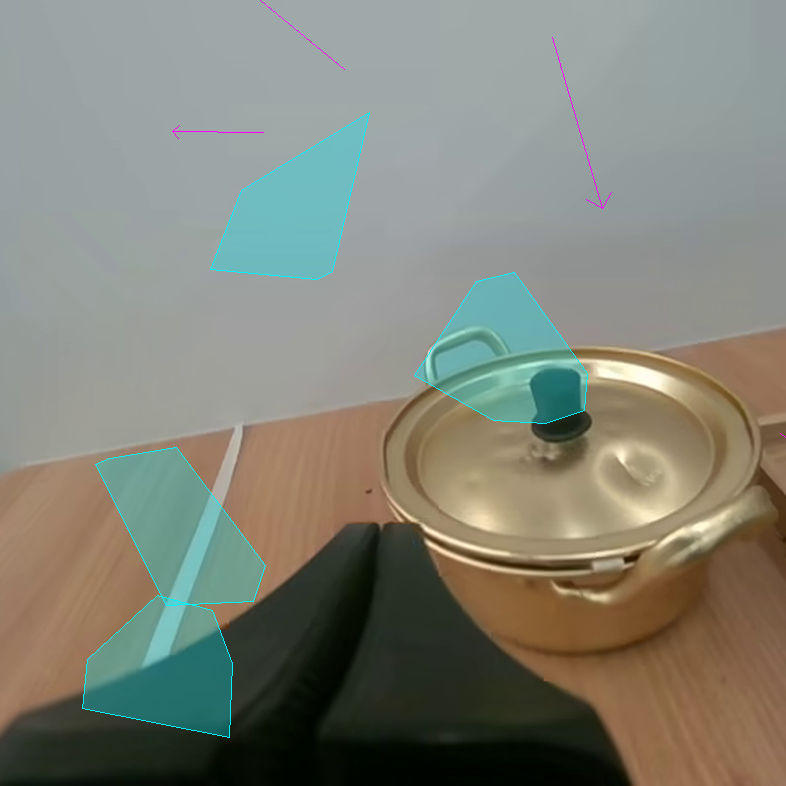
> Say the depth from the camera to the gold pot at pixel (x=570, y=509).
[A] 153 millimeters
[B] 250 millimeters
[B] 250 millimeters
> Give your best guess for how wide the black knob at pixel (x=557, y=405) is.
20 millimeters
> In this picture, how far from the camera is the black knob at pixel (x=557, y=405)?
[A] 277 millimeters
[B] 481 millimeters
[A] 277 millimeters
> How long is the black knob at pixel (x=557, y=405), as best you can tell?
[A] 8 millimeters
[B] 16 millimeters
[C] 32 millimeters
[C] 32 millimeters
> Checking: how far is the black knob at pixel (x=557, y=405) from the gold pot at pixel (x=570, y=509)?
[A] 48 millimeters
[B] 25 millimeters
[A] 48 millimeters
